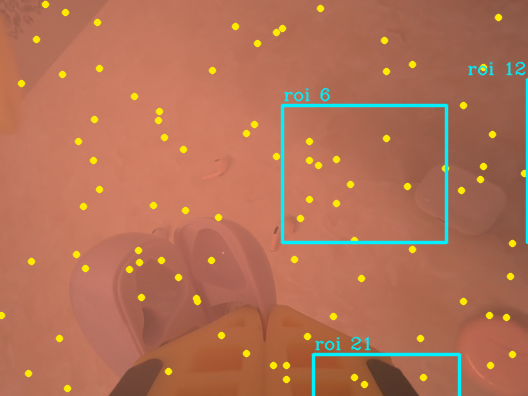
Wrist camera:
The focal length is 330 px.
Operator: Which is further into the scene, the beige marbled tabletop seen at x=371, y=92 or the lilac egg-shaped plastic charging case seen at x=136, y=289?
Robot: The beige marbled tabletop.
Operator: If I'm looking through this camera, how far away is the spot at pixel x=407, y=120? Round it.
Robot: The camera is 31 cm from the spot at pixel x=407, y=120.
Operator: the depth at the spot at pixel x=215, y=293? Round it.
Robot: About 9 cm.
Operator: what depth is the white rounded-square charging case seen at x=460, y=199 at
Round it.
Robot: 25 cm.
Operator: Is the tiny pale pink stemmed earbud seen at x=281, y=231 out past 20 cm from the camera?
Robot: yes
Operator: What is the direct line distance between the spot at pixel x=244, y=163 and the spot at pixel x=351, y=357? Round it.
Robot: Best guess: 30 cm.
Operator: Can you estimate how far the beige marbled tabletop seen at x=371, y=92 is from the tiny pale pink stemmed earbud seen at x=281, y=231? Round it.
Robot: About 17 cm.
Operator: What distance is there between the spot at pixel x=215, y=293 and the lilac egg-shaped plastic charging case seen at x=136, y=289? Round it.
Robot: Approximately 2 cm.
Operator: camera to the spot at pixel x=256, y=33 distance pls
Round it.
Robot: Looks like 42 cm.
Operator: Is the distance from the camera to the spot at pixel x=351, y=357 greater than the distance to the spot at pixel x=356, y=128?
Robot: no
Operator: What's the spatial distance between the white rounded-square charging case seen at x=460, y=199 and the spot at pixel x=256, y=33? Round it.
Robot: Looks like 32 cm.
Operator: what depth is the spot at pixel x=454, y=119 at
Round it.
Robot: It's roughly 29 cm from the lens.
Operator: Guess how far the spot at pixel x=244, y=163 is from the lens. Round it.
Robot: It's 35 cm away.
